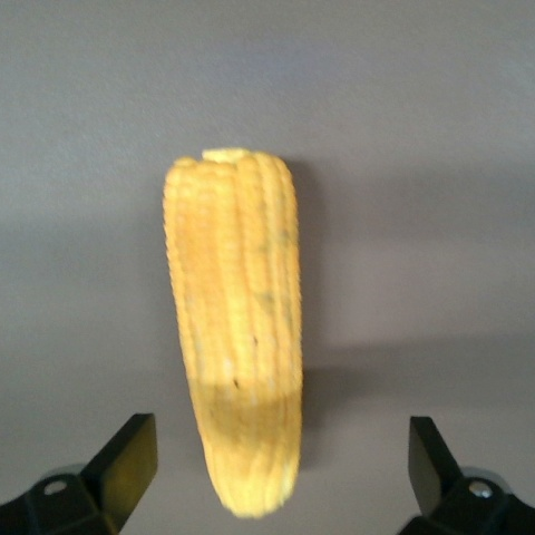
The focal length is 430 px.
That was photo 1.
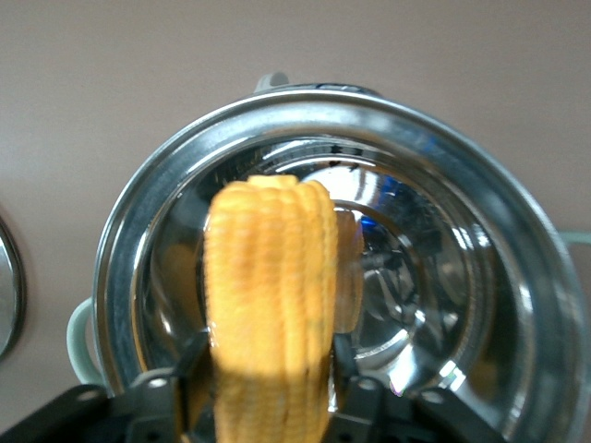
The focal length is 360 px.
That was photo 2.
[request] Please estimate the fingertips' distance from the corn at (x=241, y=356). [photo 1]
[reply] Approximately 1.3 inches.
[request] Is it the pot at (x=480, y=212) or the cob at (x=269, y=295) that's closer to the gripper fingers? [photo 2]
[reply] The cob.
